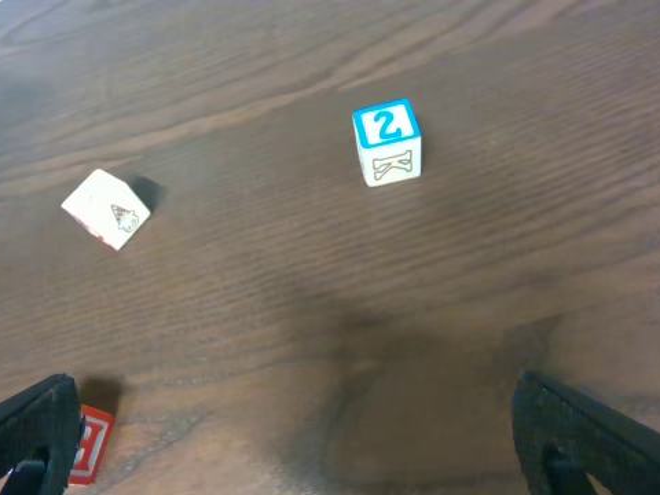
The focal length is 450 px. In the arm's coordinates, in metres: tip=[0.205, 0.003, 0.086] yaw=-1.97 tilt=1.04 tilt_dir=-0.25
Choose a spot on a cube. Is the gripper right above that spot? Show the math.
Cube: at (387, 129)
Where the gripper would land: (352, 470)
Error right in the image ~ 0.033 m
Error up in the image ~ 0.148 m
Image right, in the arm's axes = (cos(yaw), sin(yaw)) = (cos(-1.97), sin(-1.97)) = (-0.389, -0.921)
Image up, in the arm's axes = (-sin(yaw), cos(yaw)) = (0.921, -0.389)
Move = error right * image right + error up * image up = 0.033 * (-0.389, -0.921) + 0.148 * (0.921, -0.389) = (0.123, -0.088) m
New position = tip + move = (0.205, 0.003) + (0.123, -0.088) = (0.328, -0.085) m
Distance to move = sqrt(0.123**2 + (-0.088)**2) = 0.151 m
Lined up (within 0.02 m)? 0.151 >= 0.02, so no
